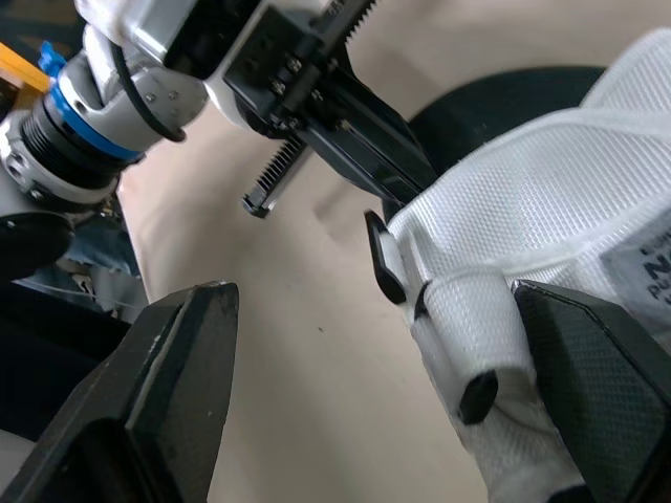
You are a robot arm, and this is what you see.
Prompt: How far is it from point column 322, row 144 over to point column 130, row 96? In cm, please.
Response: 11.2

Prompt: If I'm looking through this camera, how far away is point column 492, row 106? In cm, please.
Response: 16.1

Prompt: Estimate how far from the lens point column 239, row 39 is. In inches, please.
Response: 5.9

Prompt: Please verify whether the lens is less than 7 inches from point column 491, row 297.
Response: Yes.

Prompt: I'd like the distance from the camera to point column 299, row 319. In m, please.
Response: 0.203

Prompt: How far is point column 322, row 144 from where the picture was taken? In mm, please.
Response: 155

